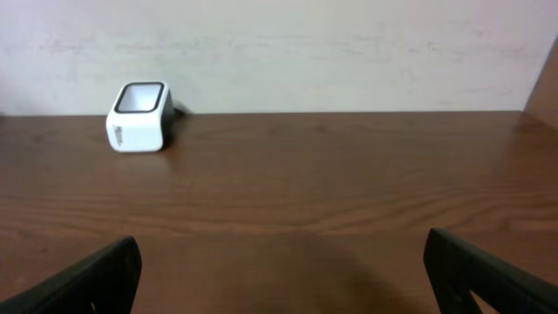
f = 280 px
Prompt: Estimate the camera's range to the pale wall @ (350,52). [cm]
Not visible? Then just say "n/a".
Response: 53.1 centimetres

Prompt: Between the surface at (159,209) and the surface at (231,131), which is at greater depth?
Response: The surface at (231,131)

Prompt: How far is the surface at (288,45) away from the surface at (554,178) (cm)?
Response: 46.6 centimetres

